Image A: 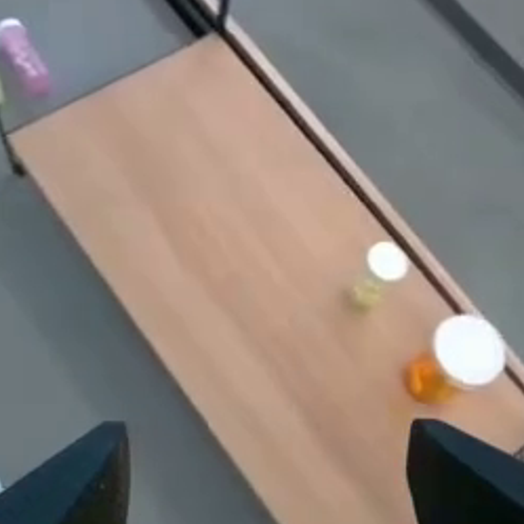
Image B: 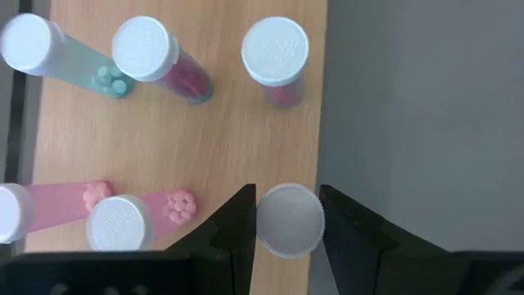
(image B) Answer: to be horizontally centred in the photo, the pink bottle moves right.
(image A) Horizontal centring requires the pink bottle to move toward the right.
